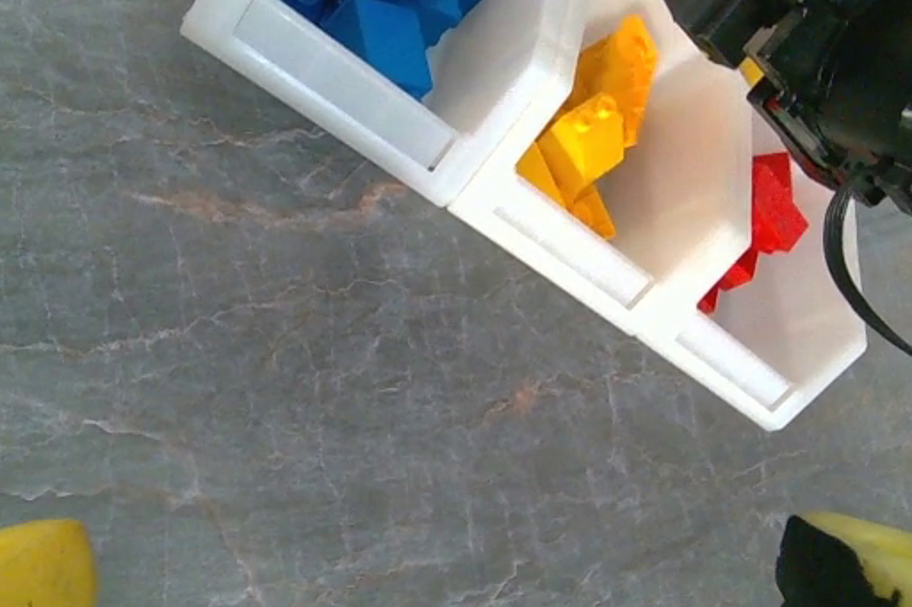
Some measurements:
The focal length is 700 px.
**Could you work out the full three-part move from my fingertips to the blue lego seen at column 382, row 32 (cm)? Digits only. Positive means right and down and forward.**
-2.1, -4.3, +23.4

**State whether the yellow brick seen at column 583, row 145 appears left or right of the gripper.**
right

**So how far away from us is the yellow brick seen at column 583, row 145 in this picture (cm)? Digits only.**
32.8

